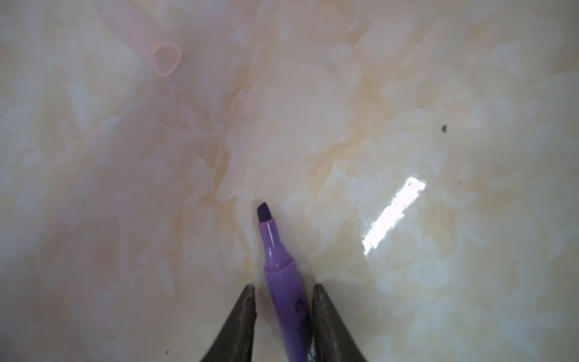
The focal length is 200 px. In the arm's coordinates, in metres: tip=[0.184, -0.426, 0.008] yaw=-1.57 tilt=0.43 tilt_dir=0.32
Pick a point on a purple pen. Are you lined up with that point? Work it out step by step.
Purple pen: pixel (283, 301)
Going straight down, the gripper lands at: (280, 298)
Error right in the image ≈ 0.002 m
Error up in the image ≈ 0.002 m
Image right, in the arm's axes = (cos(yaw), sin(yaw)) = (cos(-1.57), sin(-1.57)) = (0.001, -1.000)
Image up, in the arm's axes = (-sin(yaw), cos(yaw)) = (1.000, 0.001)
Move = error right × image right + error up × image up = 0.002 × (0.001, -1.000) + 0.002 × (1.000, 0.001) = (0.002, -0.002) m
New position = tip + move = (0.184, -0.426) + (0.002, -0.002) = (0.186, -0.428) m
Length of the move = √(0.002² + (-0.002)²) = 0.003 m
Lined up (within 0.02 m)? 0.003 < 0.02, so yes
